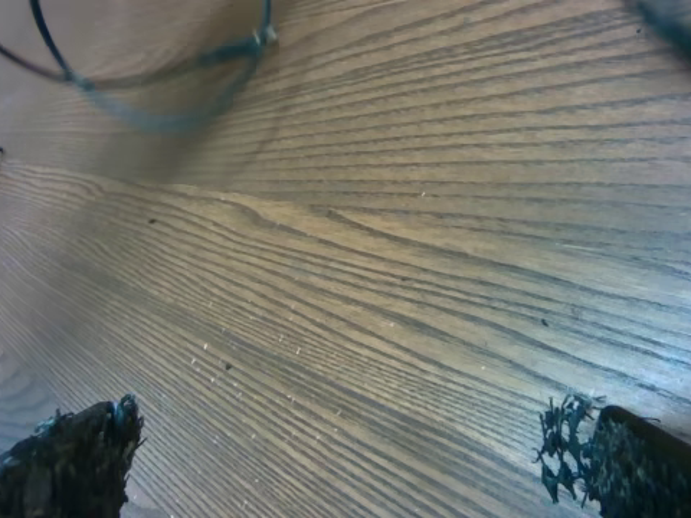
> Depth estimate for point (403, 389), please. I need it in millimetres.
174mm.
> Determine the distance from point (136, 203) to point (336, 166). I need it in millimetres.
184mm.
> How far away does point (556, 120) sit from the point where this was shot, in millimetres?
171mm.
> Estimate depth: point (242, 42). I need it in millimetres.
330mm.
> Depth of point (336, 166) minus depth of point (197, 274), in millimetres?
-39mm.
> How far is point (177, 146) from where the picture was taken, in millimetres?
335mm.
